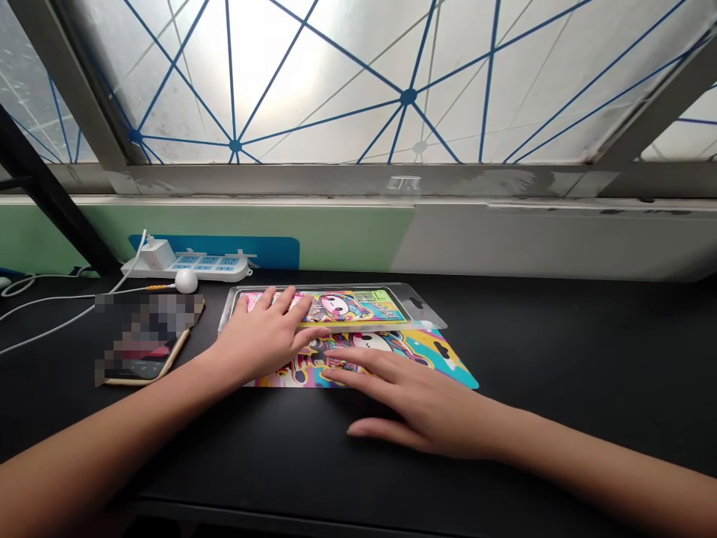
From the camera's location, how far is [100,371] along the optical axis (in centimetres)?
18.8

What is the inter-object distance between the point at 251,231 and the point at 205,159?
0.184m

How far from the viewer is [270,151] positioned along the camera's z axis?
1.225 ft

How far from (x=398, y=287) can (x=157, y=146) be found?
515mm

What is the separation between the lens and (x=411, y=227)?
0.451 m

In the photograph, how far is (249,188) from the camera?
1.331 feet

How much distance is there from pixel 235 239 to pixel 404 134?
36.4 cm

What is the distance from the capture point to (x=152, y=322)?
1.428 ft

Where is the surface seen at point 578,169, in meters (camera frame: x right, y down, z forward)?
(0.337, -0.216, 0.515)

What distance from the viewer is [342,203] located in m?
0.404

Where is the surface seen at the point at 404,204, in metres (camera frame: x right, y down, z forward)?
(0.068, -0.138, 0.421)

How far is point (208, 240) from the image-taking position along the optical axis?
0.398 metres

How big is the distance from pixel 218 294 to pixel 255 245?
0.146 m

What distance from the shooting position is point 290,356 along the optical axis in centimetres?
24.8

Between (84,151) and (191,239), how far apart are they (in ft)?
1.016

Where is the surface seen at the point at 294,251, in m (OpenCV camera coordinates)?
(-0.124, -0.048, 0.456)

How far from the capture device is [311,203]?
402 millimetres
